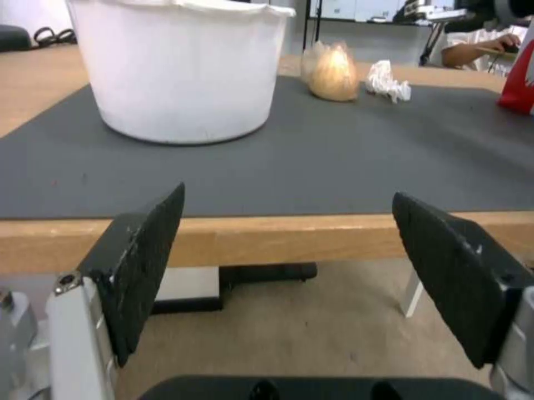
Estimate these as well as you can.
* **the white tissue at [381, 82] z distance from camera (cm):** 46.2
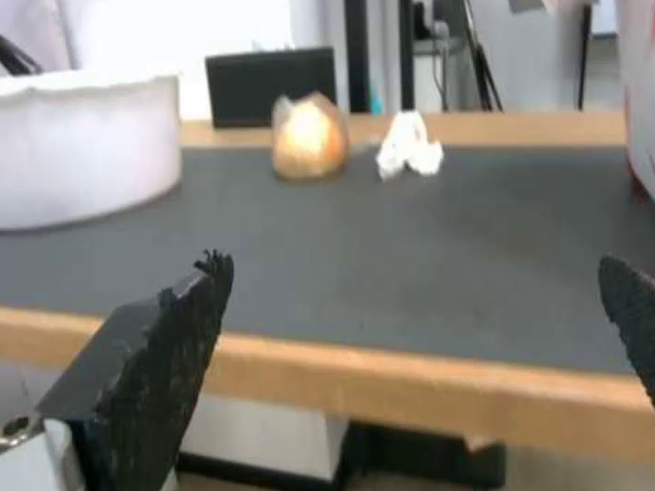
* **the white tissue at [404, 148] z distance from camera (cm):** 48.8
